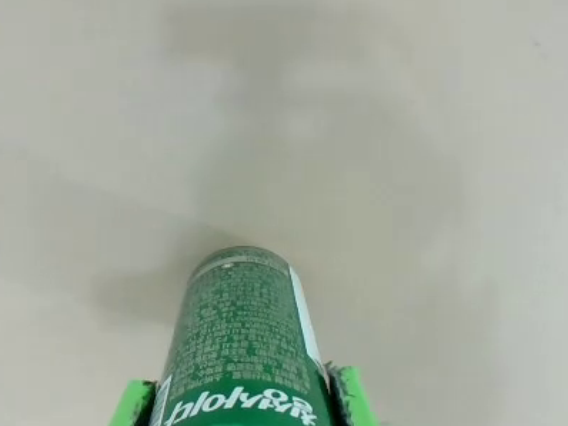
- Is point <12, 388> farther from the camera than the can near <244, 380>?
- yes
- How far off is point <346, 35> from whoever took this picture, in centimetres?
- 20.4 cm
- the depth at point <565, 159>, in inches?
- 9.0 in
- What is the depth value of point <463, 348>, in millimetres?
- 253 mm
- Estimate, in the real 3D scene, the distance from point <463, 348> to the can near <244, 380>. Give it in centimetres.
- 18.1 cm
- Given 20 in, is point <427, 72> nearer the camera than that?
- yes
